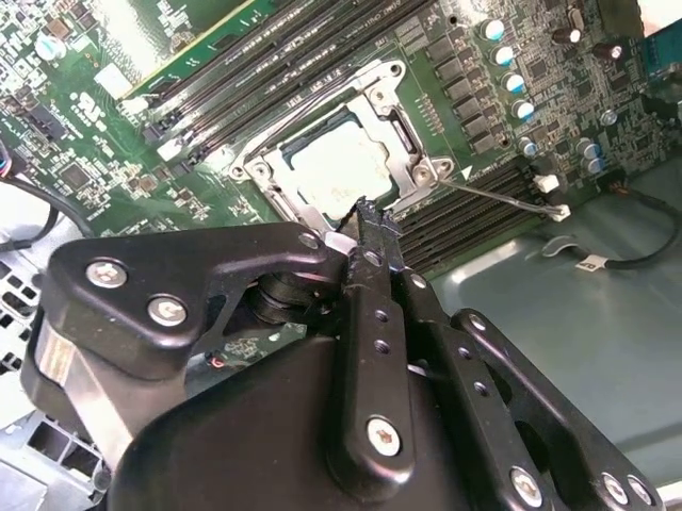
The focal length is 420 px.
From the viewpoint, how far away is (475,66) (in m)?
0.198

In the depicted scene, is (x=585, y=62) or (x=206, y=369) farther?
(x=206, y=369)

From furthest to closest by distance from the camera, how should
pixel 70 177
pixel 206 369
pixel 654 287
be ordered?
pixel 206 369, pixel 70 177, pixel 654 287

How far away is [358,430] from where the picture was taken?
6.1cm

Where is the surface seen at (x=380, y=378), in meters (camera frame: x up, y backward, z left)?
(-0.022, -0.073, -0.007)

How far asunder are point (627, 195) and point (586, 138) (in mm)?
36

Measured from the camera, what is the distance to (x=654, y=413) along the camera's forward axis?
5.75 inches

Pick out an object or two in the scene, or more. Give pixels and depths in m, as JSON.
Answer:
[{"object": "thin silver lever rod", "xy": [501, 198], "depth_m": 0.222}, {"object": "cpu cover", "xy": [392, 112], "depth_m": 0.205}]

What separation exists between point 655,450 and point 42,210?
0.311 metres

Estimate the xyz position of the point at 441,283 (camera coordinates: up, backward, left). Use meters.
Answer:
(-0.018, -0.256, -0.062)

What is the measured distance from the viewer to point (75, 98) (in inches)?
7.92

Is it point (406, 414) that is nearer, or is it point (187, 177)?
point (406, 414)

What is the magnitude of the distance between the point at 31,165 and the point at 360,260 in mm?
198

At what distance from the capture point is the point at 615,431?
0.149 meters

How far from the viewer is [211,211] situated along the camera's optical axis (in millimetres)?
234

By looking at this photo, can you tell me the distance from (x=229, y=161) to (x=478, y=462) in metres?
0.190

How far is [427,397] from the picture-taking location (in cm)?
8.5

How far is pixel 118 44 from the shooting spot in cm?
18.9
